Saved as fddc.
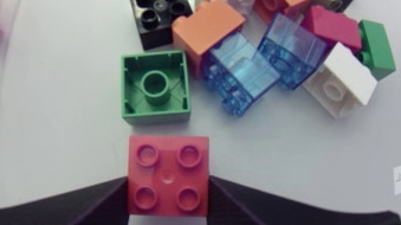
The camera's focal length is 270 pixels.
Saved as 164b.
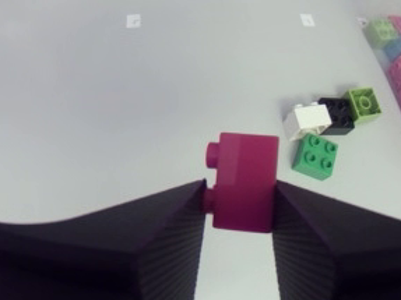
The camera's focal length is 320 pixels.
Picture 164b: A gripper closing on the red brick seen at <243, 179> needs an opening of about 2 cm.
